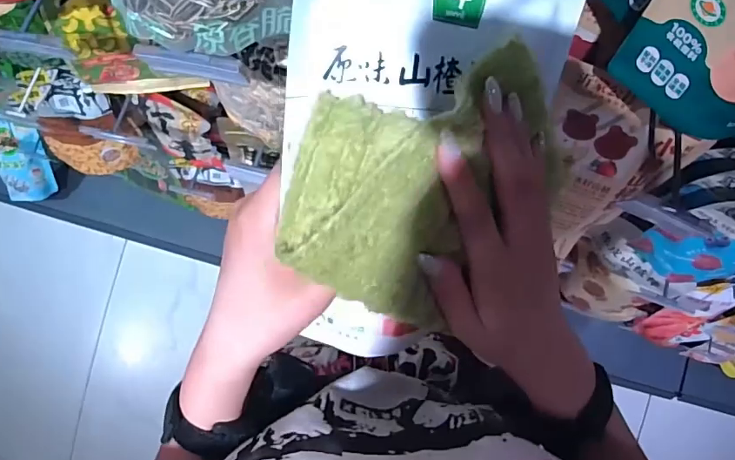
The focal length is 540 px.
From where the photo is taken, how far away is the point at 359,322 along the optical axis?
282 millimetres

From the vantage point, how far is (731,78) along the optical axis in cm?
29.8

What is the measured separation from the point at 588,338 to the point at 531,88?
1.017 metres

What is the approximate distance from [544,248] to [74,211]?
4.056 feet

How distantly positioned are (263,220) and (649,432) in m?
1.611

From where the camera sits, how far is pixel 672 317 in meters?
0.825

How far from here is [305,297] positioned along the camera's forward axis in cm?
25.3

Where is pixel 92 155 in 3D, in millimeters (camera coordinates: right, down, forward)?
(-462, -135, 823)

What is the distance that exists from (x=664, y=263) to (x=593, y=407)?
387 millimetres

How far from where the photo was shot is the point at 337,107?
219 mm

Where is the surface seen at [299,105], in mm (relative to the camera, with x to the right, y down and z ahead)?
(-28, -53, 223)

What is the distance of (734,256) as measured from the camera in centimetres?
54.6

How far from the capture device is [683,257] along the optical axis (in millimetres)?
583

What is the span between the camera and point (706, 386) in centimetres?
126.1

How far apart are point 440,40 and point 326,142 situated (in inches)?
2.74

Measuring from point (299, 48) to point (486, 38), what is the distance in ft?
0.297

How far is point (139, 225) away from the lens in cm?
124.5

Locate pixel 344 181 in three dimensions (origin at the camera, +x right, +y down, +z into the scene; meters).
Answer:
(-0.010, -0.021, 0.235)
